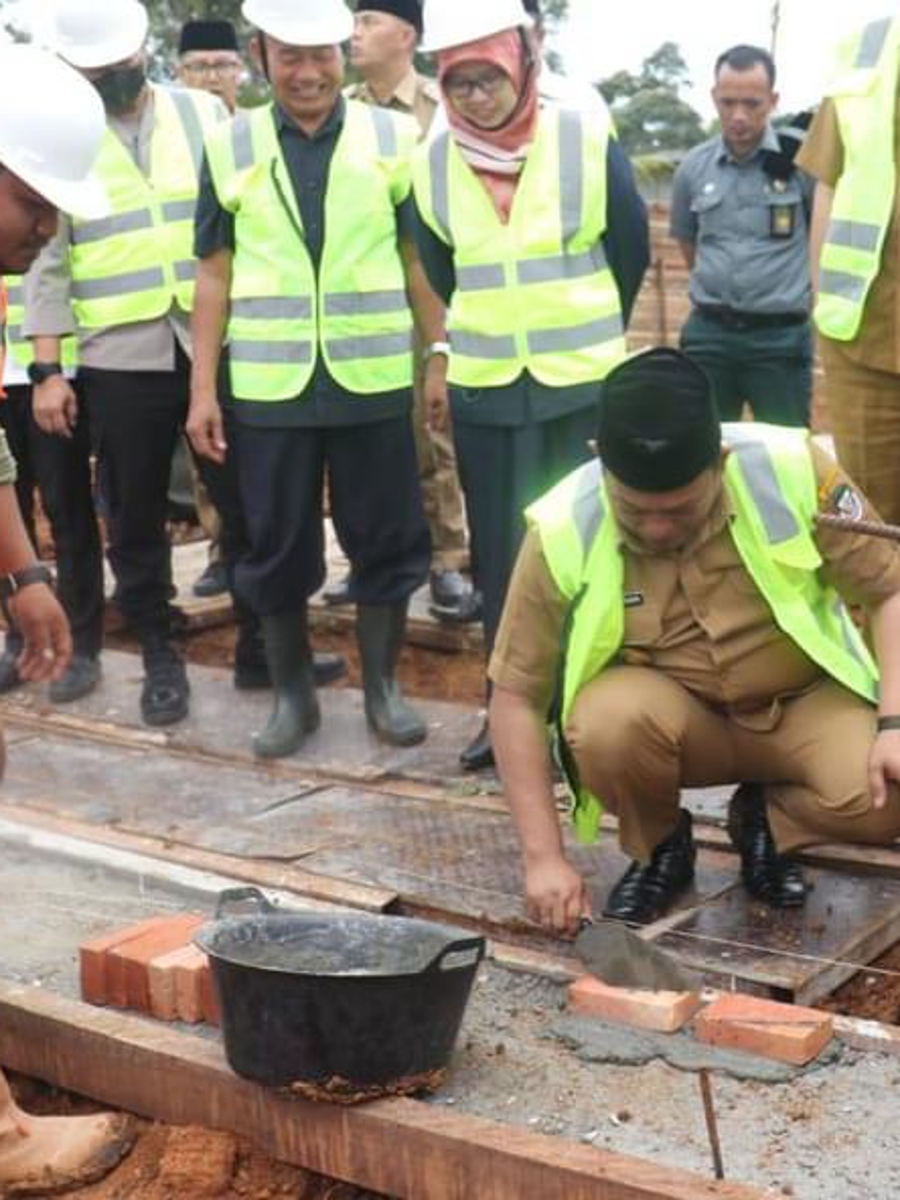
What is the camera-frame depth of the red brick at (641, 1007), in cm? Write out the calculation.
Edge pixels: (566, 995), (693, 1016)
Physical size parallel to the image plane ≈ 24.2 cm
Apparent size = sqrt((693 - 566)^2 + (1016 - 995)^2) = 129 px
Focal length ≈ 1860 px
Distance = focal length * physical size / apparent size = 1860 * 24.2 / 129 = 348.9 cm
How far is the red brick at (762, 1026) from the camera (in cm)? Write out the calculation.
Edge pixels: (694, 1015), (830, 1043)
Physical size parallel to the image plane ≈ 25.4 cm
Apparent size = sqrt((830 - 694)^2 + (1043 - 1015)^2) = 139 px
Distance = focal length * physical size / apparent size = 1860 * 25.4 / 139 = 339.9 cm
